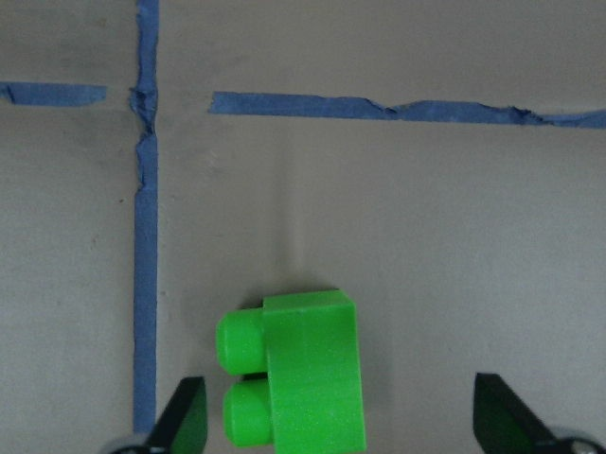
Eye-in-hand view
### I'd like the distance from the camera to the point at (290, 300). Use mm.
193

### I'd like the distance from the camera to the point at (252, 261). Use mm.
205

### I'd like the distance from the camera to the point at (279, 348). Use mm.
175

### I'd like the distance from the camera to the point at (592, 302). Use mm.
225

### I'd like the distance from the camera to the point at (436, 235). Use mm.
214

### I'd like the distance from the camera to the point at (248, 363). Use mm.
179

